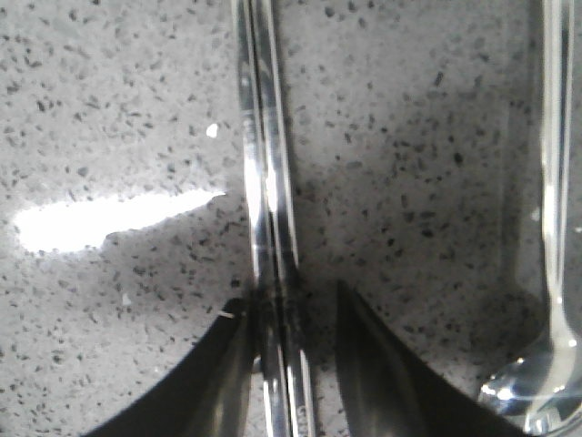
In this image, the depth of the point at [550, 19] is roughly 107 mm.
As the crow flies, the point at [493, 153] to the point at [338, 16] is 52 mm.
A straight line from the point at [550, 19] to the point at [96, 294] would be 134 mm long.
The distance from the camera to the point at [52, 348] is 126 mm.
